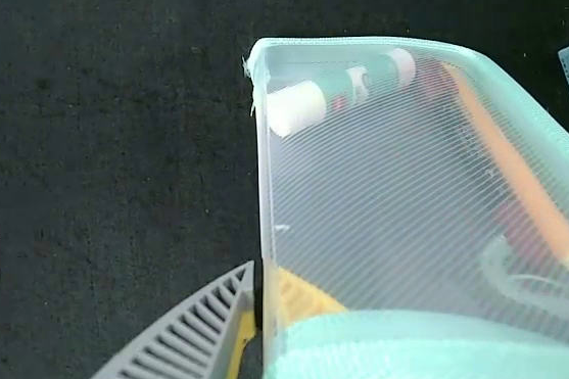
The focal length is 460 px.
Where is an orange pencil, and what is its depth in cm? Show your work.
Location: (520, 183)
Edges: (504, 176), (525, 161)
Apparent size = sqrt((525 - 504)**2 + (176 - 161)**2) = 26 px
Real size ~ 1.1 cm
Depth = focal length * real size / apparent size = 460 * 1.1 / 26 = 19.5 cm
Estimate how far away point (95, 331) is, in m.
0.290
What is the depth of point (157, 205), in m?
0.279
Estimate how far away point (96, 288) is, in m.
0.287
